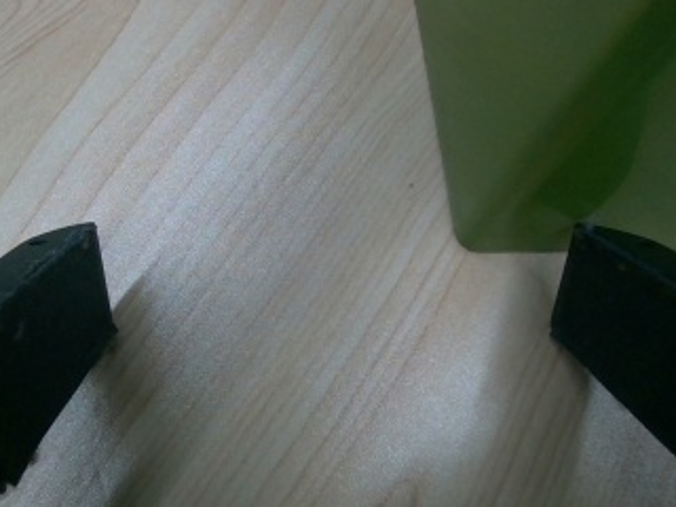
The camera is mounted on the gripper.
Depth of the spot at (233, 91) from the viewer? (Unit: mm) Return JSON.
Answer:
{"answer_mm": 119}
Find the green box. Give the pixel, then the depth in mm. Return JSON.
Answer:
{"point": [590, 106], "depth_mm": 63}
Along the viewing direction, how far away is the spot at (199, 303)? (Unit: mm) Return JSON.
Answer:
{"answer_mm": 97}
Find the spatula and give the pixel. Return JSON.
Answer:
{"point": null}
